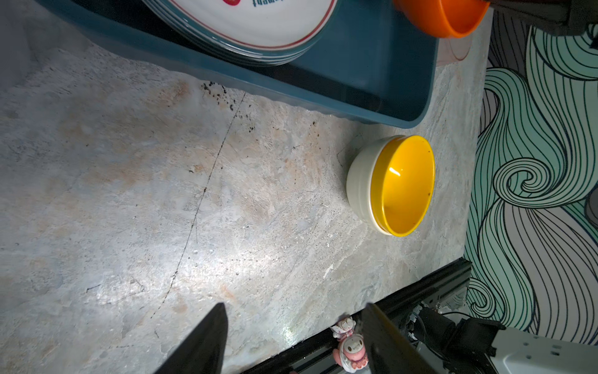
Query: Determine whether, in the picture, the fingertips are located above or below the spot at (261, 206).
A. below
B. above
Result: A.
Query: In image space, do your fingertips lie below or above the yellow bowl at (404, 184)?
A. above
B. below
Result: B.
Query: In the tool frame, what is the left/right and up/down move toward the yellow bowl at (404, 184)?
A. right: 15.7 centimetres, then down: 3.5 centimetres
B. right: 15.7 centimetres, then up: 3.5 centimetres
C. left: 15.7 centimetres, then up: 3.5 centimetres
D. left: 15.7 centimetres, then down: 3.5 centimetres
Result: A.
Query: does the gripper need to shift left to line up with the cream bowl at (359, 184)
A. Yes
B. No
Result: B.
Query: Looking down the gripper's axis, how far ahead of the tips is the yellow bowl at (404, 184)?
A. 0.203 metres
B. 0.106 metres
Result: A.
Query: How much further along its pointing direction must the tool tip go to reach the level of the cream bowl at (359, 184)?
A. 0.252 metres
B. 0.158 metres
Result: B.
